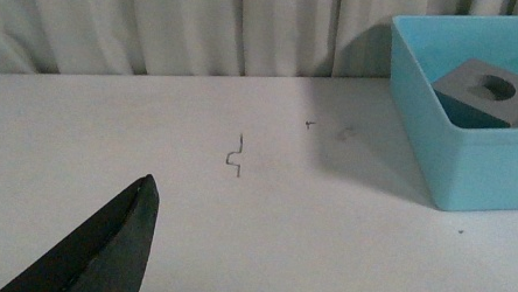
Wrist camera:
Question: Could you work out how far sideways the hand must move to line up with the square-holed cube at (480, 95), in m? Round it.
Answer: Probably 0.18 m to the right.

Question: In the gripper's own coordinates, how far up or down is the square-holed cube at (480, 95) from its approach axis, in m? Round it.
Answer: You'd move 0.17 m down.

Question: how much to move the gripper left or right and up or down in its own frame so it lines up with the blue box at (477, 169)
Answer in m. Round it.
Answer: Go 0.15 m to the right and 0.20 m down.

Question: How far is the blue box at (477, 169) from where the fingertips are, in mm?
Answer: My estimate: 344 mm.

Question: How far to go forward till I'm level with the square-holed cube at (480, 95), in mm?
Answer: Still 318 mm.

